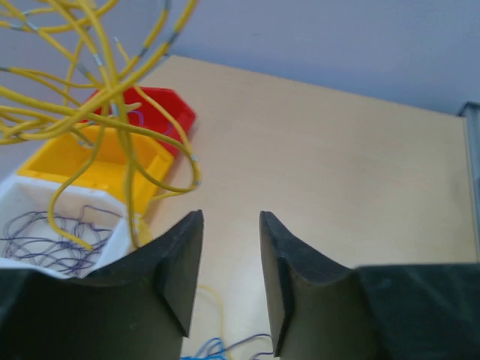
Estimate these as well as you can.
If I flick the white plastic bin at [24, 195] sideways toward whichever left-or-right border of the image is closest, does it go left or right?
left
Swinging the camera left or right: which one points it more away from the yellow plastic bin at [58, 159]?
right
